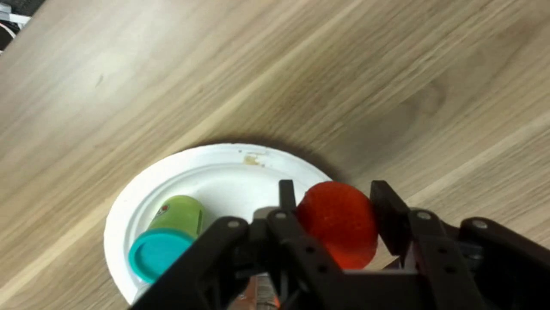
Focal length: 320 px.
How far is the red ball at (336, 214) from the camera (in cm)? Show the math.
Real size ≈ 4.2 cm
Edges: (311, 187), (374, 254)
Apparent size = sqrt((374 - 311)^2 + (254 - 187)^2) = 92 px
Distance = focal length * real size / apparent size = 320 * 4.2 / 92 = 14.6 cm
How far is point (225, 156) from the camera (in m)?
0.23
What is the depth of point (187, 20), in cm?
20.8
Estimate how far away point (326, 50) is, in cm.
21.6
